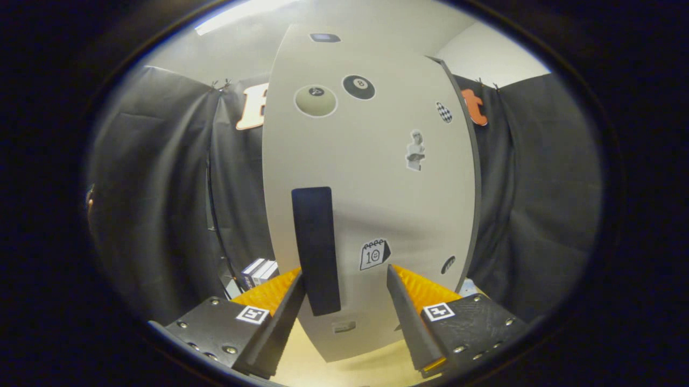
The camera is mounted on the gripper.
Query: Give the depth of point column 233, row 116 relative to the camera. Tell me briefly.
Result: Looks like 70.0 cm.
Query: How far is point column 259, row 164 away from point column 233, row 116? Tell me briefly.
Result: The distance is about 38.9 cm.
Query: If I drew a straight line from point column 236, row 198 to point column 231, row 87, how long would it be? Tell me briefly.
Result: Around 81.8 cm, point to point.
